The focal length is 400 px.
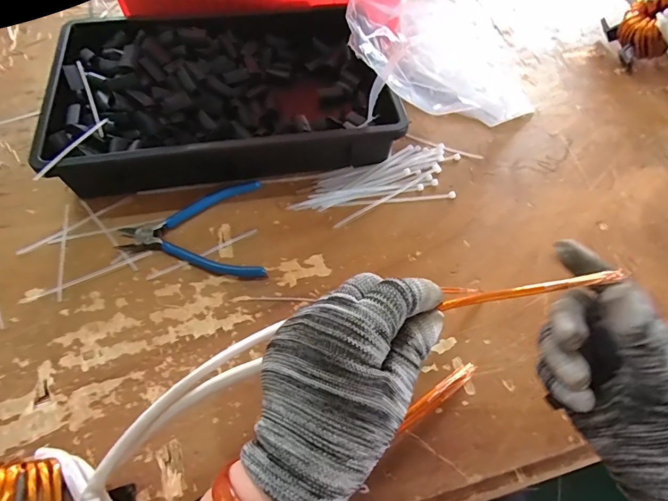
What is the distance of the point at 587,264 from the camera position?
10.29 inches

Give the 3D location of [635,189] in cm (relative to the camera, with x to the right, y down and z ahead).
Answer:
(35.4, -7.1, 46.9)

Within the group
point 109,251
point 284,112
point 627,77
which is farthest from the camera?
point 627,77

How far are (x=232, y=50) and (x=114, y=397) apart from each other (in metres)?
0.424

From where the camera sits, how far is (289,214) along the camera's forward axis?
438mm

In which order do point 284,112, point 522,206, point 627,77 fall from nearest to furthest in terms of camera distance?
point 522,206 → point 284,112 → point 627,77

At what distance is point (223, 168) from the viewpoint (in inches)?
17.48

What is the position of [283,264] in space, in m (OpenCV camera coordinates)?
(-0.051, 0.014, 0.407)

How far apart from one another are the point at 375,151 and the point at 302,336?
0.987ft

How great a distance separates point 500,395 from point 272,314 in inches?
8.44

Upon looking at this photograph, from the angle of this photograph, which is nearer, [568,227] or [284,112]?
[568,227]

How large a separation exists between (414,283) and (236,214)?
10.58 inches

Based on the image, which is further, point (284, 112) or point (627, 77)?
point (627, 77)

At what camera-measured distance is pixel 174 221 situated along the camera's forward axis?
425 millimetres

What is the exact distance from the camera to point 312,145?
1.429ft

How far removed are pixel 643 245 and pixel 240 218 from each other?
43.5cm

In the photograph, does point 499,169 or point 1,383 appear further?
point 499,169

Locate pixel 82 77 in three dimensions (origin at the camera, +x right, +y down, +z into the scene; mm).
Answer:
(-281, -192, 465)

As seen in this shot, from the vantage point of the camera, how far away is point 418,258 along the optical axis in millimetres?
417

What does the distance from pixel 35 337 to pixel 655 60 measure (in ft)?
2.798

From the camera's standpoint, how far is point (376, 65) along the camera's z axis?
42.4cm

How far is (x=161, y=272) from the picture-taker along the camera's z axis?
398 mm

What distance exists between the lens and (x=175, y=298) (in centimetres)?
38.4
